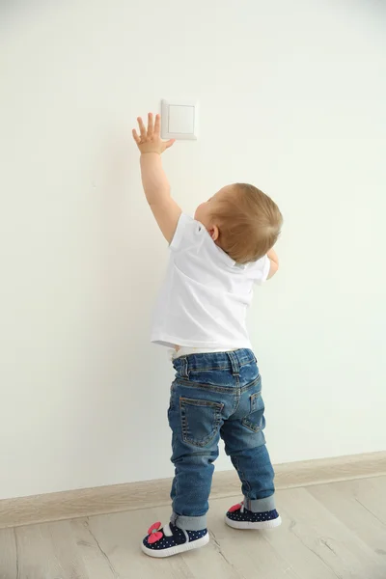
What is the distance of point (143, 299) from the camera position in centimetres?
162

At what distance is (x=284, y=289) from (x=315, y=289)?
0.31 feet

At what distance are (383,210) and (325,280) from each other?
0.25 m

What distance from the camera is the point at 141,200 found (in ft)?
5.14

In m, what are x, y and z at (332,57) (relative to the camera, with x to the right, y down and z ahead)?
(0.35, -0.59, 1.68)

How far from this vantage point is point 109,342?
5.27 feet

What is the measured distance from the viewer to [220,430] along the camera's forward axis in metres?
1.61

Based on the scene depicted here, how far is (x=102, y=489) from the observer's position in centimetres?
165

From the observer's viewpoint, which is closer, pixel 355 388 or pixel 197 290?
pixel 197 290

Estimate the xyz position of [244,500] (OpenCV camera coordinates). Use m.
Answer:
(0.13, 0.52, 1.64)

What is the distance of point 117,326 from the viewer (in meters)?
1.60

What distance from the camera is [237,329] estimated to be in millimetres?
1543

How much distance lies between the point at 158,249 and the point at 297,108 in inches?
19.8

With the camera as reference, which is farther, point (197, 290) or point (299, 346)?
point (299, 346)

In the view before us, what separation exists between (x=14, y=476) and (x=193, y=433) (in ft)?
1.49

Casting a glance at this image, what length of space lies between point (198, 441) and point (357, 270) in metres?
0.68

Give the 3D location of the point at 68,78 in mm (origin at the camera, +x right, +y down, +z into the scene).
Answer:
(-277, -467, 1465)

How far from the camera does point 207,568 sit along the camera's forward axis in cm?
145

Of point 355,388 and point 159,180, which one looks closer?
point 159,180

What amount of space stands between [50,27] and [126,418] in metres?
0.93

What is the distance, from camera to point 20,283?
1517 mm
